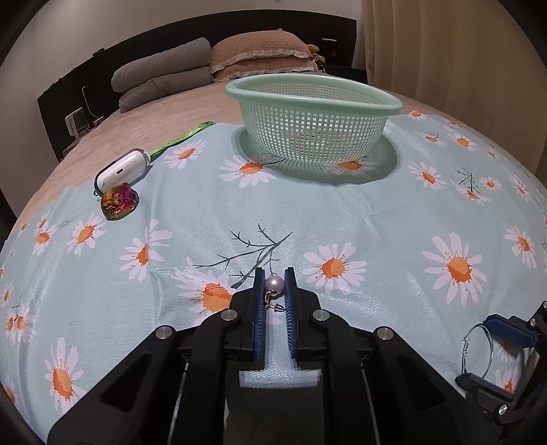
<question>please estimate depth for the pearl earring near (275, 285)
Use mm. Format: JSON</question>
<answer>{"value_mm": 114}</answer>
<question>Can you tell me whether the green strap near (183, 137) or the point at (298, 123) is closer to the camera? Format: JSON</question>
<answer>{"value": "point at (298, 123)"}</answer>
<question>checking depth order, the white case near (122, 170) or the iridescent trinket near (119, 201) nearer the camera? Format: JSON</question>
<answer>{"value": "iridescent trinket"}</answer>
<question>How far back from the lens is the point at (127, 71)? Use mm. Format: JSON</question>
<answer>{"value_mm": 761}</answer>
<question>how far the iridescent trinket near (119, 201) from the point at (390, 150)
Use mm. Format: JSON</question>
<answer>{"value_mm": 327}</answer>
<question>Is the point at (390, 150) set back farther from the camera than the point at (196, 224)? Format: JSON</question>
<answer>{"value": true}</answer>
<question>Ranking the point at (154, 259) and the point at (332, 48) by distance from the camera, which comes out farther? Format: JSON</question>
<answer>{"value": "point at (332, 48)"}</answer>
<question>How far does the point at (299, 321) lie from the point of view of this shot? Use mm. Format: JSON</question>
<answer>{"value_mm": 78}</answer>
